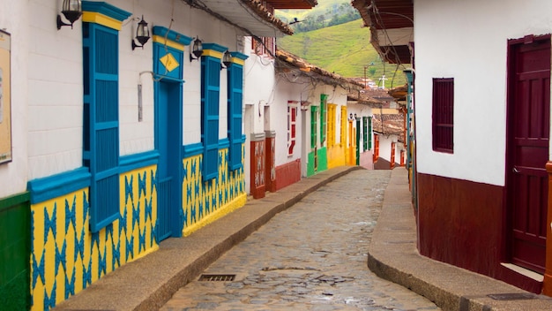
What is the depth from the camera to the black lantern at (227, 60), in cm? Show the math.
Opposite edges: (228, 50), (226, 68)
True size across the line of sight ≈ 28.9 cm
Size in the image = √((228 - 226)² + (68 - 50)²) = 18 px
Focal length ≈ 850 px
Depth = focal length × true size / size in the image = 850 × 28.9 / 18 = 1364.7 cm
